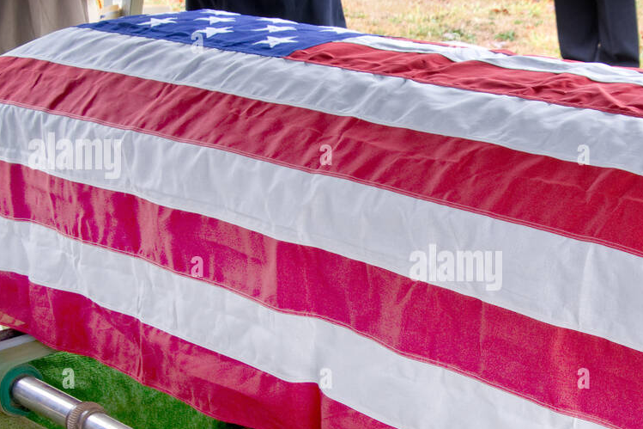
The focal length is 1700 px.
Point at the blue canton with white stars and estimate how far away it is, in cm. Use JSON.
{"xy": [225, 31], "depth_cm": 451.6}
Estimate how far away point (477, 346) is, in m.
3.457
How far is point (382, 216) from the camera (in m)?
3.621
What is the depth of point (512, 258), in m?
3.421
